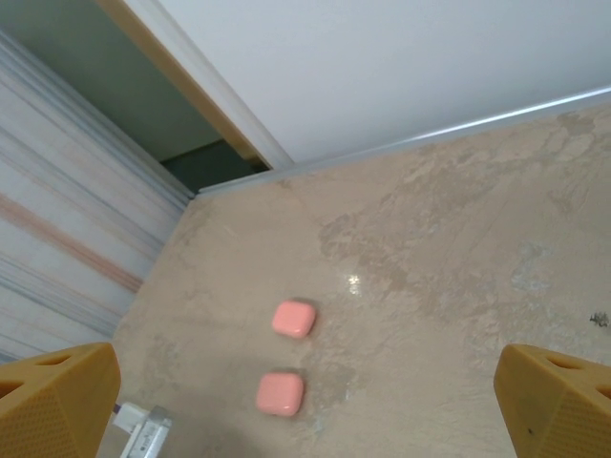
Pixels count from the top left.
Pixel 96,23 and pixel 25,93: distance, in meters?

Around 2.188 m, point to point.

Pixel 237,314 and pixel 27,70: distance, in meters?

Around 0.626 m, point to point.

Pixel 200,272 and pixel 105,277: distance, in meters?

Around 0.270 m, point to point.

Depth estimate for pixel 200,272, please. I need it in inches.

27.7 in from the camera.

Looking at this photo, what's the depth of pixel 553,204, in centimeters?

Around 38.6 cm.

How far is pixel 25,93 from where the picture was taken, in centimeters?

Somewhere near 72.4 cm.

